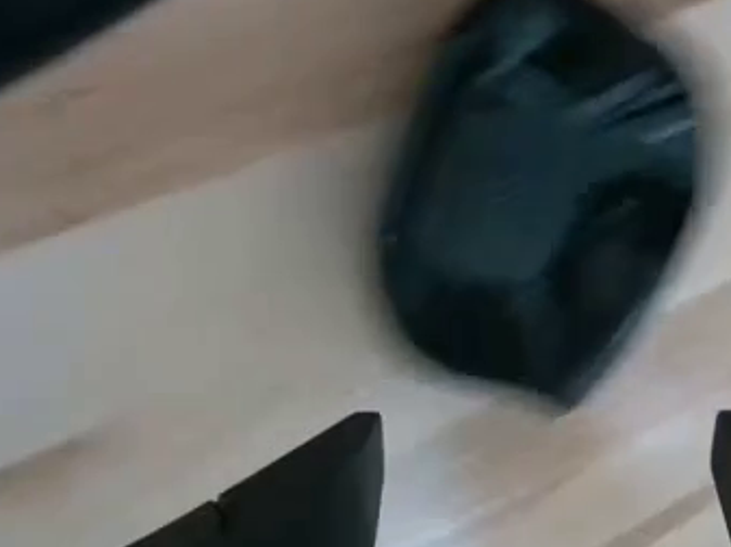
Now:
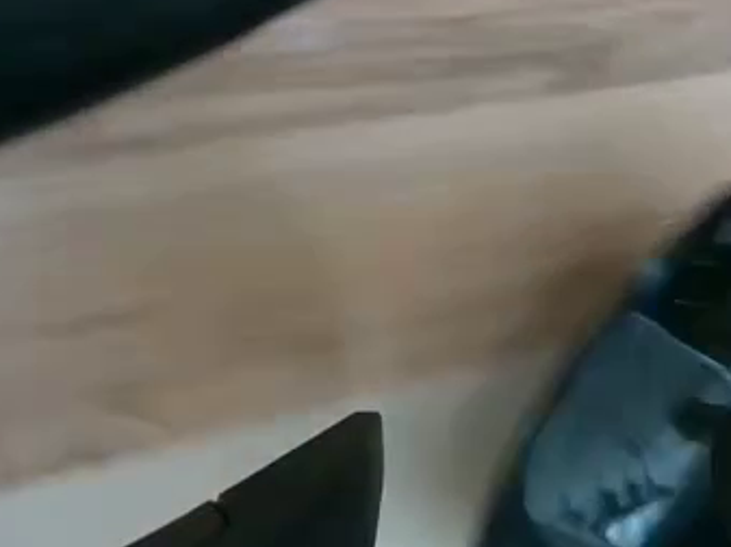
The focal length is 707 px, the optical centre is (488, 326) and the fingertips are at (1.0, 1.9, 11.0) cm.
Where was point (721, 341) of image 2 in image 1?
[548, 93]
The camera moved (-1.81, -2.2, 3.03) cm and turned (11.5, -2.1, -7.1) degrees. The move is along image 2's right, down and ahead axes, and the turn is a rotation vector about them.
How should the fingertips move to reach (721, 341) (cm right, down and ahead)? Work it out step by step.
Match in image 1: (548, 93)
Lens distortion: small
Corrected for the turn = (548, 93) rotated by (-11.5, 2.1, 7.1) degrees = (590, 252)
Disparity in x = 590 - 721 = -131 px
Pixels from centre = 590 - 488 = 102 px
Depth = (focal length * move right - pixels from centre * move ahead) / disparity = (707 * (-1.81) - 102 * 3.03) / (-131) = (-1279.67 - 309.06) / (-131) = -1588.73 / (-131) = 12.1 cm
Right of the camera = (x - centre x) * depth / focal length = (721 - 488) * 12.1 / 707 = 4.0 cm
Down from the camera = (y - centre y) * depth / focal length = (341 - 326) * 12.1 / 707 = 0.3 cm
From the fingertips = (right, down, depth) - fingertips = (4.0, 0.3, 12.1) - (1.0, 1.9, 11.0) = (3.0, -1.6, 1.1) cm
If I closed now, would that point be between the fingertips? no
